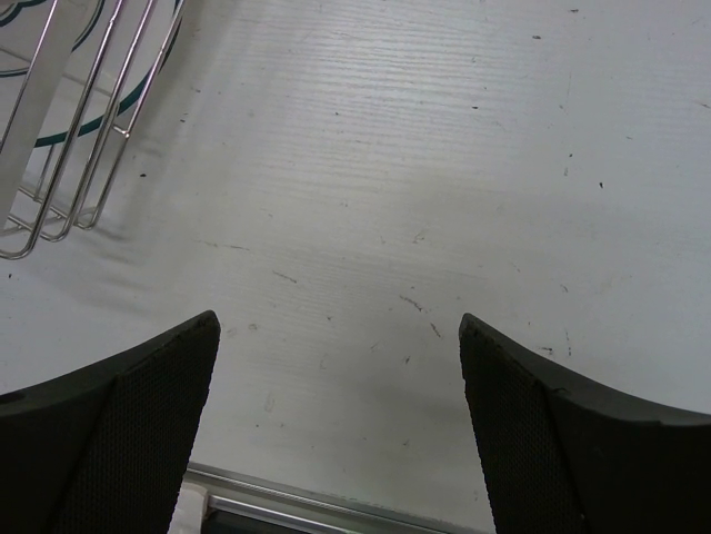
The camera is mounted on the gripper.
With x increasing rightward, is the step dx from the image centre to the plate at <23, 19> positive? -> no
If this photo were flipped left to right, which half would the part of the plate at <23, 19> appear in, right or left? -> right
